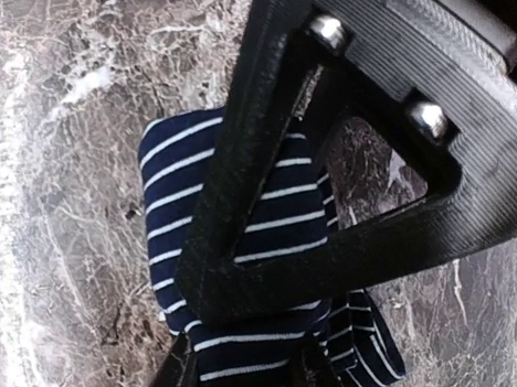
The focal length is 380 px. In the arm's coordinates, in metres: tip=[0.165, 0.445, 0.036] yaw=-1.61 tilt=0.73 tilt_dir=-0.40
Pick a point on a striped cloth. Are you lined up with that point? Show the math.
Striped cloth: pixel (242, 356)
Where the gripper would land if lowered straight down: (242, 361)
Gap right in the picture ≈ -0.005 m
Gap up in the picture ≈ 0.007 m
Picture right, in the arm's axes = (cos(yaw), sin(yaw)) = (cos(-1.61), sin(-1.61)) = (-0.039, -0.999)
Picture up, in the arm's axes = (-sin(yaw), cos(yaw)) = (0.999, -0.039)
Move = gap right * picture right + gap up * picture up = -0.005 * (-0.039, -0.999) + 0.007 * (0.999, -0.039) = (0.007, 0.005) m
New position = tip + move = (0.165, 0.445) + (0.007, 0.005) = (0.172, 0.450) m
Length of the move = sqrt(0.007^2 + 0.005^2) = 0.009 m
Lined up (within 0.02 m)? 0.009 < 0.02, so yes
